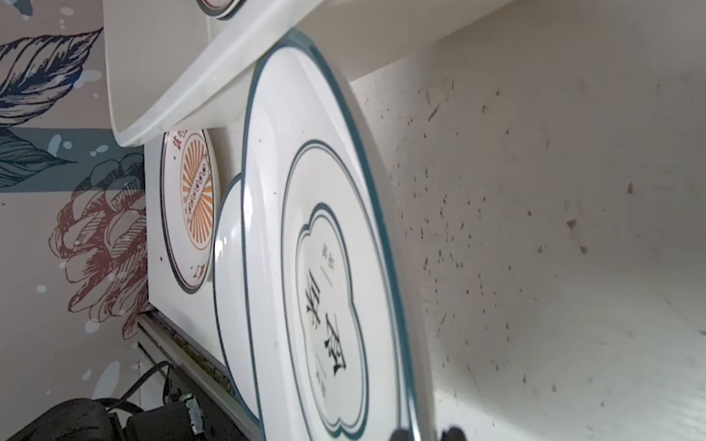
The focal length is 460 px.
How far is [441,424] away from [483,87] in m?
0.152

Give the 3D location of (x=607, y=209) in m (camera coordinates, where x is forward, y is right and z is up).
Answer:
(0.150, 0.089, 0.004)

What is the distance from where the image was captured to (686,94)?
0.125 metres

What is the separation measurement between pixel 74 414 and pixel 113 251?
341mm

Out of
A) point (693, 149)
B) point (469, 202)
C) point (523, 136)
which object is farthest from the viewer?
point (469, 202)

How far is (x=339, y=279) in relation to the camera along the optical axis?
14.6cm

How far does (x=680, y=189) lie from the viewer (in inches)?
5.09

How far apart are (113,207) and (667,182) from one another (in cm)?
79.0

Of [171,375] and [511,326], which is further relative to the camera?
[171,375]

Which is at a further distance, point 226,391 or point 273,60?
point 226,391

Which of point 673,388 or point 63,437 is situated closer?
point 673,388

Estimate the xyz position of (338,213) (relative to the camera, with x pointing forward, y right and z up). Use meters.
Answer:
(0.137, -0.003, 0.002)

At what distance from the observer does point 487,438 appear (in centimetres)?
20.6

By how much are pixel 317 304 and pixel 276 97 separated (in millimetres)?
68

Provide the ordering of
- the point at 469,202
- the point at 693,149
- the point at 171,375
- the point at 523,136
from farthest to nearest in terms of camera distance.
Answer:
1. the point at 171,375
2. the point at 469,202
3. the point at 523,136
4. the point at 693,149

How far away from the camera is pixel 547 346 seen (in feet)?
0.573

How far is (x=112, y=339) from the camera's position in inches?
31.33

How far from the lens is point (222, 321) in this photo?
432mm

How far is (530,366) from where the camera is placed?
18.2 cm

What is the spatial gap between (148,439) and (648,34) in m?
0.525

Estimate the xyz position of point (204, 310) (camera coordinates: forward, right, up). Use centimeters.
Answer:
(53.0, -14.9, -8.6)

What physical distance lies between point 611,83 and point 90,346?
82.1 cm

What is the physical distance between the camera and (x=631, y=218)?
0.143 m
